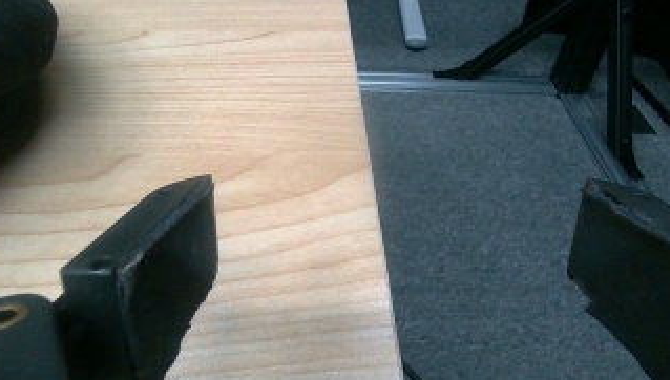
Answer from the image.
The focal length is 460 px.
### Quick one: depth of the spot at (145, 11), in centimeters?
I'd estimate 26 cm.

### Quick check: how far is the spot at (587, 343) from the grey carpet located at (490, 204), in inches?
roughly 12 in

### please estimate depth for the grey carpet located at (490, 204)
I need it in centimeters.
It's 94 cm away.

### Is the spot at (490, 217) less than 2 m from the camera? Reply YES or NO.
YES

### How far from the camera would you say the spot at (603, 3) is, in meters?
Close to 1.02 m.

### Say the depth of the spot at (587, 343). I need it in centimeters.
Approximately 73 cm.

